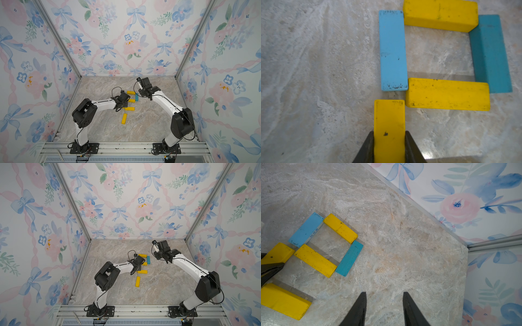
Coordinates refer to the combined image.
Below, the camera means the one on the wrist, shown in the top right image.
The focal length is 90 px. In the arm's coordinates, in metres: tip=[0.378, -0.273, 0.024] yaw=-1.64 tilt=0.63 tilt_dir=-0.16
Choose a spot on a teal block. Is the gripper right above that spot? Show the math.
Teal block: pixel (491, 53)
Spot straight below the gripper: (389, 134)
Gap right in the picture ~ 0.120 m
Gap up in the picture ~ 0.083 m
Picture right, in the arm's axes = (cos(yaw), sin(yaw)) = (cos(-1.64), sin(-1.64)) = (-0.069, -0.998)
Picture up, in the arm's axes = (-sin(yaw), cos(yaw)) = (0.998, -0.069)
Move = gap right * picture right + gap up * picture up = 0.120 * (-0.069, -0.998) + 0.083 * (0.998, -0.069) = (0.075, -0.125) m
Target = tip + move = (0.378, -0.273) + (0.075, -0.125) = (0.453, -0.398) m
Distance to move = sqrt(0.075**2 + (-0.125)**2) = 0.146 m
Lined up (within 0.02 m)? 0.146 >= 0.02, so no
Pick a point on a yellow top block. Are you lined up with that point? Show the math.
Yellow top block: pixel (440, 15)
Spot straight below the gripper: (389, 134)
Gap right in the picture ~ 0.059 m
Gap up in the picture ~ 0.125 m
Picture right, in the arm's axes = (cos(yaw), sin(yaw)) = (cos(-1.64), sin(-1.64)) = (-0.069, -0.998)
Picture up, in the arm's axes = (-sin(yaw), cos(yaw)) = (0.998, -0.069)
Move = gap right * picture right + gap up * picture up = 0.059 * (-0.069, -0.998) + 0.125 * (0.998, -0.069) = (0.121, -0.068) m
Target = tip + move = (0.378, -0.273) + (0.121, -0.068) = (0.499, -0.341) m
Distance to move = sqrt(0.121**2 + (-0.068)**2) = 0.139 m
Lined up (within 0.02 m)? 0.139 >= 0.02, so no
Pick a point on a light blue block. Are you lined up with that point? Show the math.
Light blue block: pixel (393, 50)
Spot straight below the gripper: (389, 134)
Gap right in the picture ~ 0.004 m
Gap up in the picture ~ 0.083 m
Picture right, in the arm's axes = (cos(yaw), sin(yaw)) = (cos(-1.64), sin(-1.64)) = (-0.069, -0.998)
Picture up, in the arm's axes = (-sin(yaw), cos(yaw)) = (0.998, -0.069)
Move = gap right * picture right + gap up * picture up = 0.004 * (-0.069, -0.998) + 0.083 * (0.998, -0.069) = (0.083, -0.010) m
Target = tip + move = (0.378, -0.273) + (0.083, -0.010) = (0.461, -0.283) m
Distance to move = sqrt(0.083**2 + (-0.010)**2) = 0.084 m
Lined up (within 0.02 m)? 0.084 >= 0.02, so no
